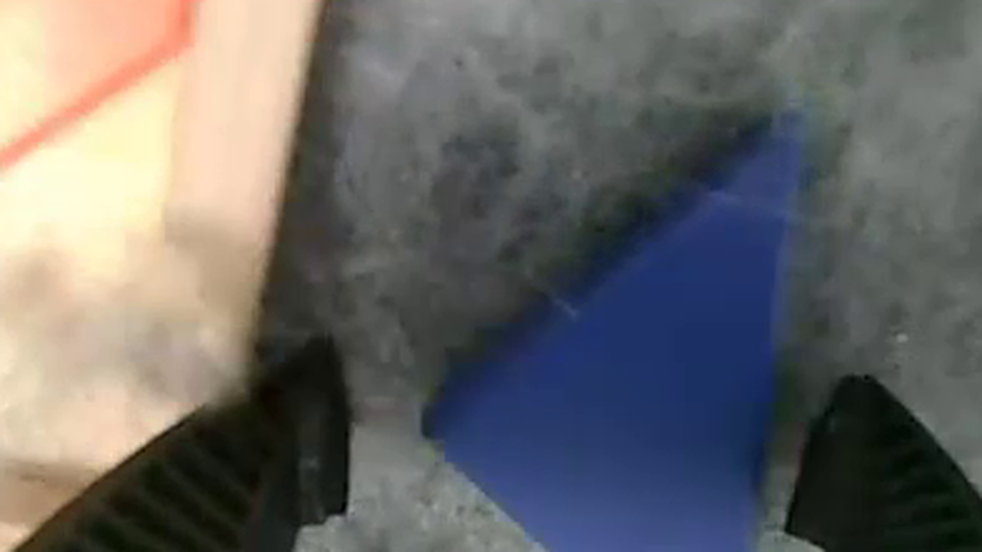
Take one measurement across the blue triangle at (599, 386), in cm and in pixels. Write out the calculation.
True size: about 3.3 cm
Edges: (456, 366), (770, 411)
Apparent size = sqrt((770 - 456)^2 + (411 - 366)^2) = 317 px
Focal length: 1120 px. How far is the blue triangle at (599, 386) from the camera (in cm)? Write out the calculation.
Distance from the camera = focal length * true size / apparent size = 1120 * 3.3 / 317 = 11.7 cm
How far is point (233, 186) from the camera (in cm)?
10.5
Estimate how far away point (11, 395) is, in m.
0.117
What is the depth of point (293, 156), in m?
0.112
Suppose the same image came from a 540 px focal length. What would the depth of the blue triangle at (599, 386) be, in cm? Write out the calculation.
Distance from the camera = focal length * true size / apparent size = 540 * 3.3 / 317 = 5.6 cm
